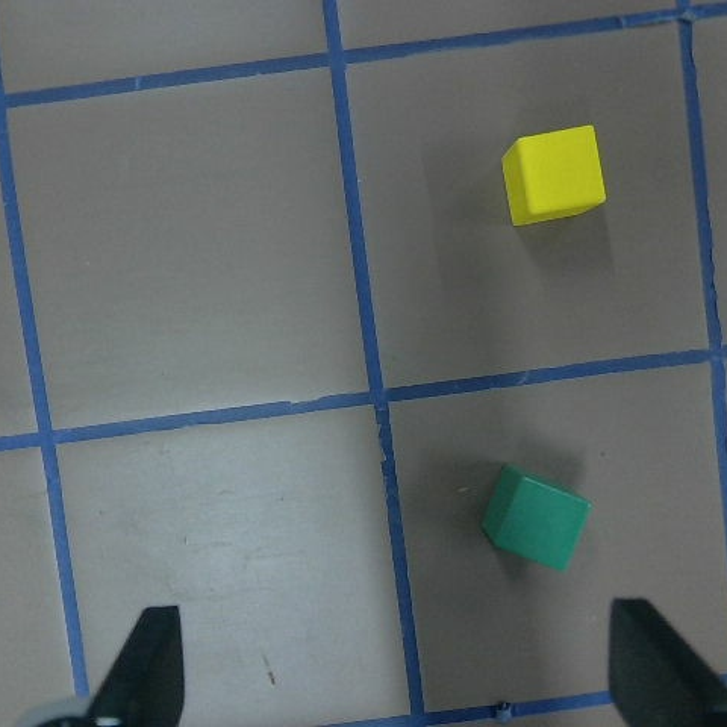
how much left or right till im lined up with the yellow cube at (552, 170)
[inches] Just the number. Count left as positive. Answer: -4.8
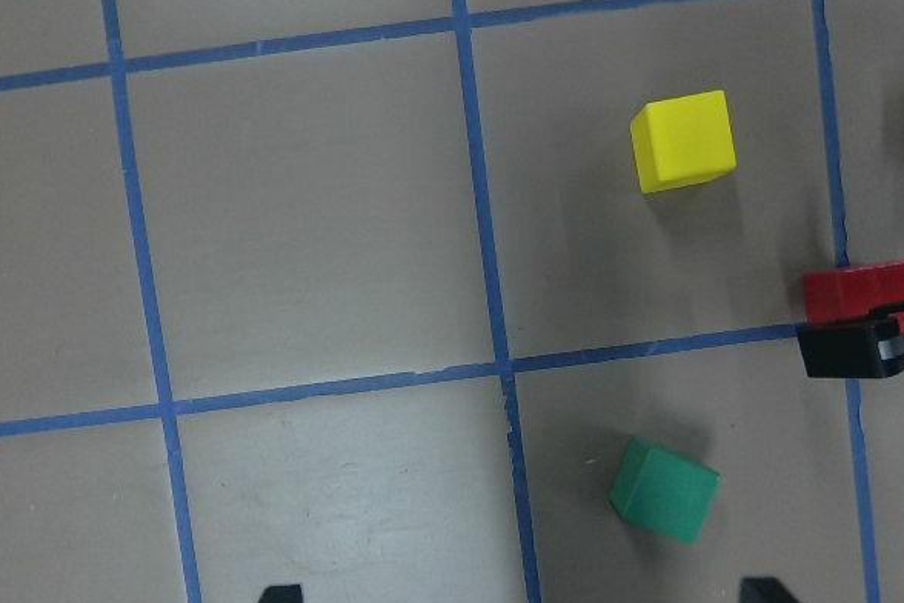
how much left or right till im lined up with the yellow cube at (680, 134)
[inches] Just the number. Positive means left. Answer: -4.8
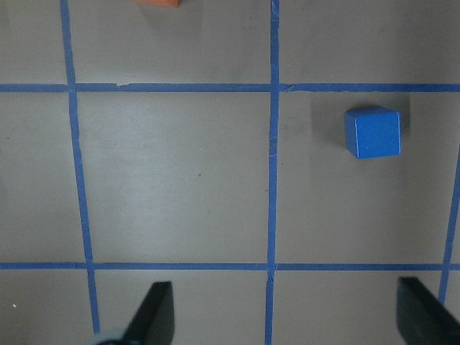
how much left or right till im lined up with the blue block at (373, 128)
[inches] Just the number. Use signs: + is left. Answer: -4.6
